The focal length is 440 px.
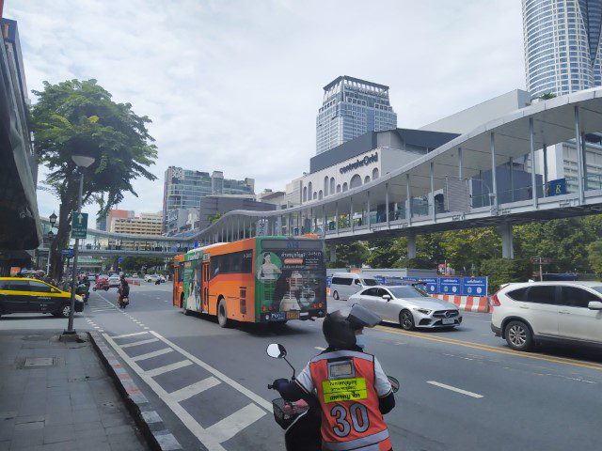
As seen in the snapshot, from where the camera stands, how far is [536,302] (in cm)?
1032

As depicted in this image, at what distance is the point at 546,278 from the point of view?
129ft

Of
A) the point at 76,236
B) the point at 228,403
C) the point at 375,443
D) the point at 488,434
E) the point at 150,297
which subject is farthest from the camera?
the point at 150,297

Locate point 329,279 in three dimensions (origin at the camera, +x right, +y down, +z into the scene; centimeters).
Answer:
(254, 479, 3938)

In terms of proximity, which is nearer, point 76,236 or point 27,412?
point 27,412

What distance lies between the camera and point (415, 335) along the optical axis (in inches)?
526

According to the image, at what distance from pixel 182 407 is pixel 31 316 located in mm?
17833

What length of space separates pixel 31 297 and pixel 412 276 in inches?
1003

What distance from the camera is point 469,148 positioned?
3569 centimetres

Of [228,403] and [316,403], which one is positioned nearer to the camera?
[316,403]

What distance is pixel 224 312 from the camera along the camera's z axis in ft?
52.6

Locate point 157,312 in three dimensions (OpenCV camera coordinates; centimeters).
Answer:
(-742, 450, 2298)

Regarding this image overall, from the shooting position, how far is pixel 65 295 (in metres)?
20.1

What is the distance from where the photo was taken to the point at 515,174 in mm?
56156

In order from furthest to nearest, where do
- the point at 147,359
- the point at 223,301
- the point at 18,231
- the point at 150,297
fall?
the point at 150,297 → the point at 18,231 → the point at 223,301 → the point at 147,359

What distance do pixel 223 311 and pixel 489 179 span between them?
47.7 m

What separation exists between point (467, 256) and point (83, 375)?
4680 centimetres

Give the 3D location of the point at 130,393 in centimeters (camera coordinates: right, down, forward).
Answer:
(-262, 258, 683)

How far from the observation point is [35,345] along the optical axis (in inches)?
475

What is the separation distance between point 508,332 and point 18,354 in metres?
11.8

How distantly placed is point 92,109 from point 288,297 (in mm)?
20745

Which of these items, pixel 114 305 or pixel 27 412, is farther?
pixel 114 305

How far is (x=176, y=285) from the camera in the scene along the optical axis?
2328cm
